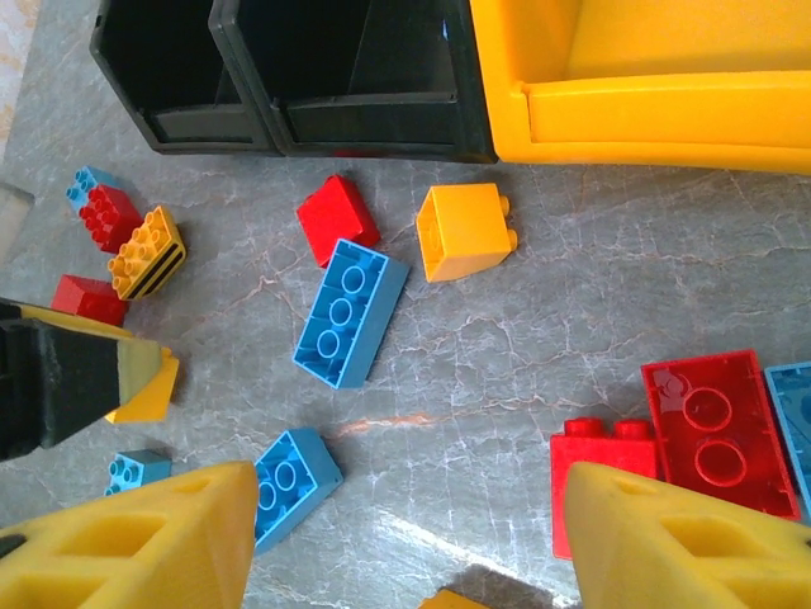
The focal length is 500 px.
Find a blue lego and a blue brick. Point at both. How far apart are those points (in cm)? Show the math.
Blue lego: pixel (359, 292), depth ≈ 22.7 cm
Blue brick: pixel (297, 472), depth ≈ 23.0 cm
Gap in the image plane ≈ 8.9 cm
Depth gap = 23.0 - 22.7 = 0.3 cm
Straight-line distance = sqrt(gap in the image plane^2 + depth gap^2) = sqrt(8.9^2 + 0.3^2) = 8.9 cm
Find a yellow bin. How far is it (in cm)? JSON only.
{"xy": [700, 83], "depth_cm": 14.3}
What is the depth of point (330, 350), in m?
0.23
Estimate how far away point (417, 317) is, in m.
0.23
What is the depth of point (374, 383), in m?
0.24
